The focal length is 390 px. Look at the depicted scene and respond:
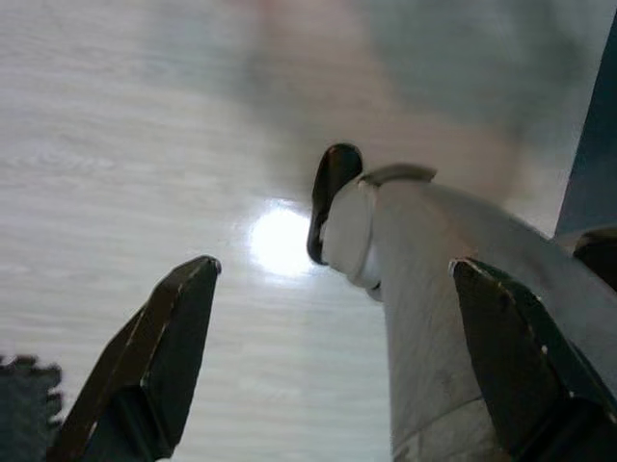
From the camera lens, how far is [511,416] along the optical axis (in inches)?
3.15

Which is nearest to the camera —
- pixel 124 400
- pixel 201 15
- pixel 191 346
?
pixel 124 400

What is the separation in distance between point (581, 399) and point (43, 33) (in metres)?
0.703

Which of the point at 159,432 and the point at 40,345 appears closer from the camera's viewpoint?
the point at 159,432

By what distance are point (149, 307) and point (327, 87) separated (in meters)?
0.536

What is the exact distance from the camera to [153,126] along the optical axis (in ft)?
1.877

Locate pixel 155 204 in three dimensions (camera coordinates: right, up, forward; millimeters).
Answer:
(-239, 37, 596)

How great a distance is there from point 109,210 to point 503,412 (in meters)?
0.624

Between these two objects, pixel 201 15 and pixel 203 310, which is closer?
pixel 203 310

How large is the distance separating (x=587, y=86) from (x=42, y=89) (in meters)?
0.811

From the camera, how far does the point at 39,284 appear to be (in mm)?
618

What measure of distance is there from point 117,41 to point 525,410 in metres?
0.642

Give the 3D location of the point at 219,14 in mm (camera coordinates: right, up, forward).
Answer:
(-129, 300, 544)

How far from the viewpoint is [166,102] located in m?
0.566

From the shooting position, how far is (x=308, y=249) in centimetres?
61.1

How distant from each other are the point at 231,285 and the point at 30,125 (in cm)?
37.7

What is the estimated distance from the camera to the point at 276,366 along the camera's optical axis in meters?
0.661

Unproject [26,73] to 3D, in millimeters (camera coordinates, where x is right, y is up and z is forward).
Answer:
(-405, 220, 551)

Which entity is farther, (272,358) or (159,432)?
(272,358)

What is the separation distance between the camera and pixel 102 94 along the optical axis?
0.560 meters

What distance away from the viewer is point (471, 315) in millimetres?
102

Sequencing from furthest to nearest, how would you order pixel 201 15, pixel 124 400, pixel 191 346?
pixel 201 15
pixel 191 346
pixel 124 400

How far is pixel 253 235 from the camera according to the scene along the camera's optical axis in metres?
0.616
